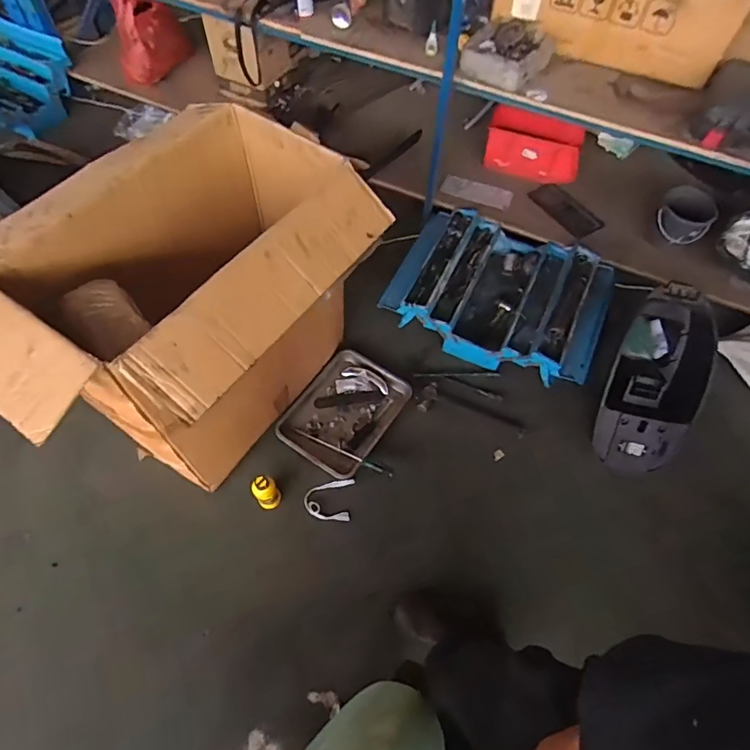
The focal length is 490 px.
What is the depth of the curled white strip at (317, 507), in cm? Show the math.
Endpoints: (305, 508), (354, 480)
Real size ≈ 16.6 cm
Size in pixels = √((354 − 305)² + (508 − 480)²) = 56 px
Distance = focal length × real size / size in pixels = 490 × 16.6 / 56 = 145.3 cm
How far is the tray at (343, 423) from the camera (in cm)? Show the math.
Endpoints: (375, 364), (309, 461)
Real size ≈ 37.4 cm
Size in pixels = √((375 − 309)² + (461 − 364)²) = 117 px
Distance = focal length × real size / size in pixels = 490 × 37.4 / 117 = 156.6 cm
